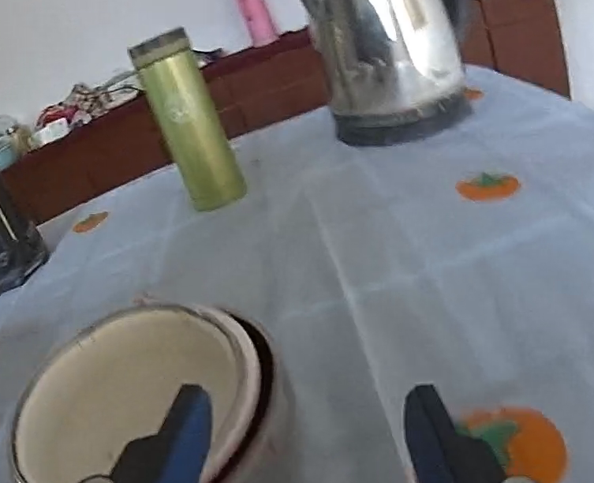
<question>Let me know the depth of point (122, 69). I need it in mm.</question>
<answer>roughly 2371 mm</answer>
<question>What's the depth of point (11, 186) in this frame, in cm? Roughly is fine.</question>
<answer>roughly 220 cm</answer>
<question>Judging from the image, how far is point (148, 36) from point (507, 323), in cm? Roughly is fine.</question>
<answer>roughly 253 cm</answer>
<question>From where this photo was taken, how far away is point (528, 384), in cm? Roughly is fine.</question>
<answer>roughly 19 cm</answer>
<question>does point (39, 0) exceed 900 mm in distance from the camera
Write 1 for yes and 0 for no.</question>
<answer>1</answer>
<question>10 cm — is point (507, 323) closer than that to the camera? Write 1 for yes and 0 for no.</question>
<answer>0</answer>
